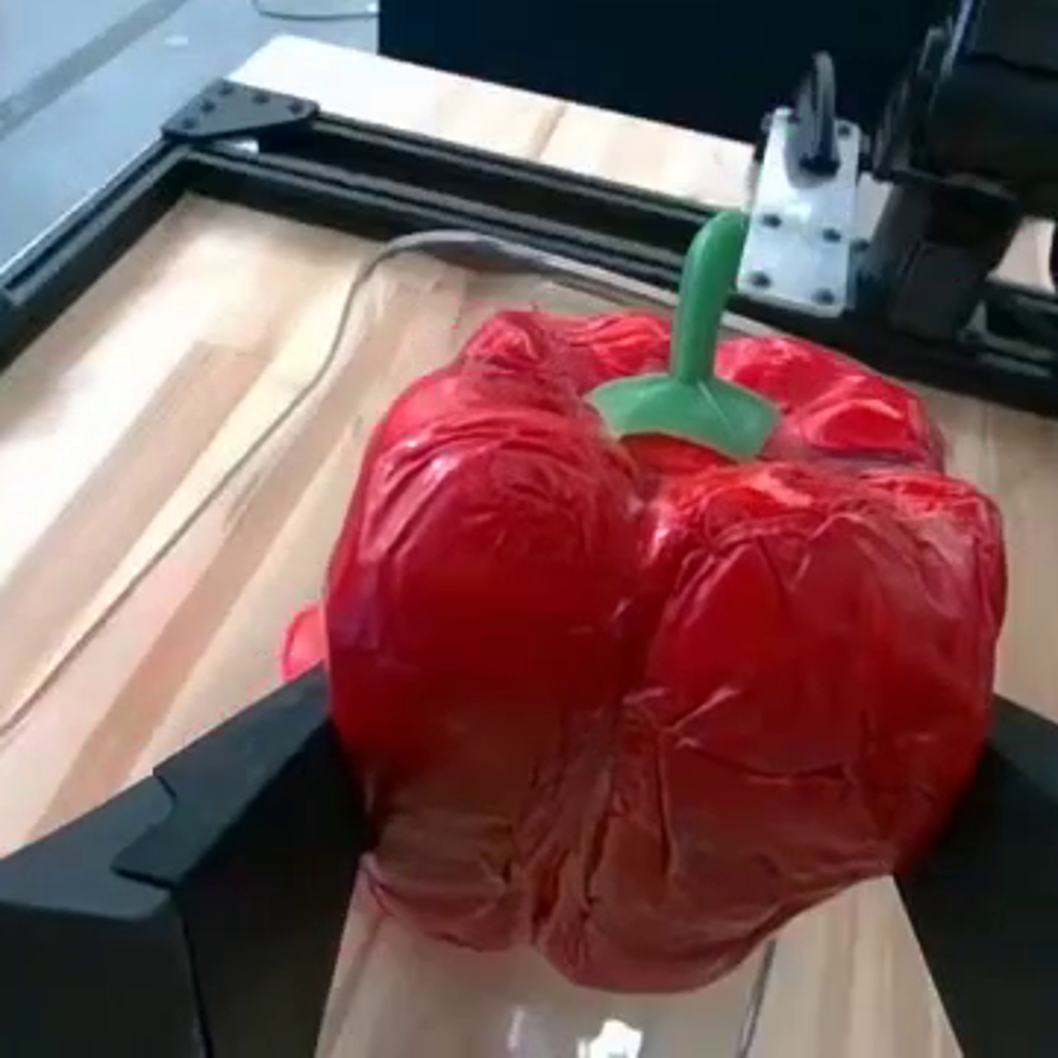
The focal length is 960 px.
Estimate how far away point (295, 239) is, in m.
0.464
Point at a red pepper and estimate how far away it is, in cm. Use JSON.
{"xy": [662, 633], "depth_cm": 7.8}
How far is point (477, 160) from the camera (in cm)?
49.6
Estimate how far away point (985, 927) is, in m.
0.080
